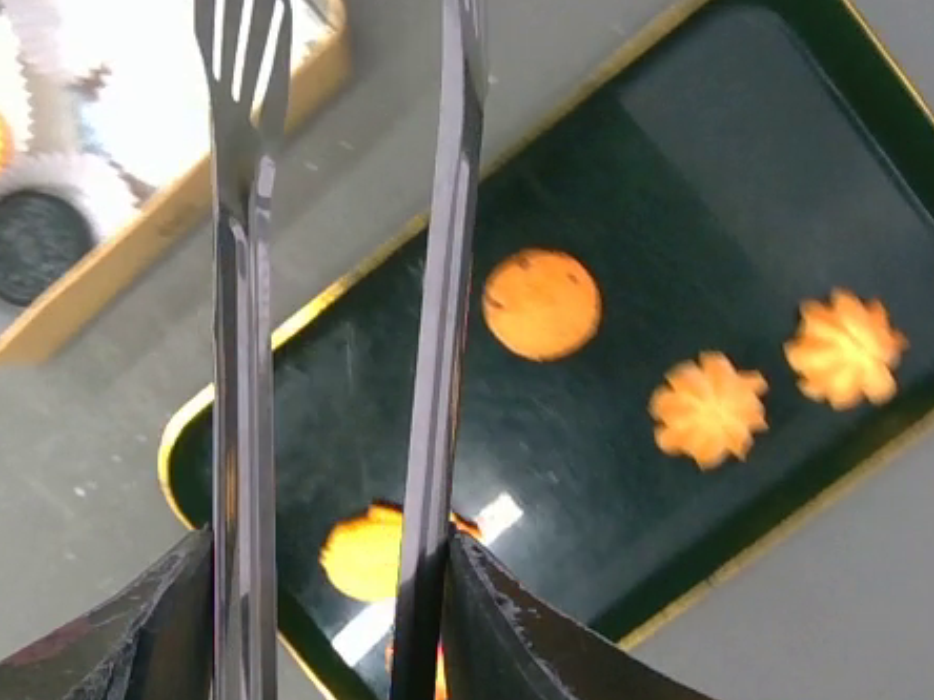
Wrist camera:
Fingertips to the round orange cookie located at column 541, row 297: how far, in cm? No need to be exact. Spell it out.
twenty-one centimetres
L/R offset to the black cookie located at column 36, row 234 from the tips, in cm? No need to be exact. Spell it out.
left by twelve centimetres
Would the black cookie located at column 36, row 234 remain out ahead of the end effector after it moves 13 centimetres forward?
yes
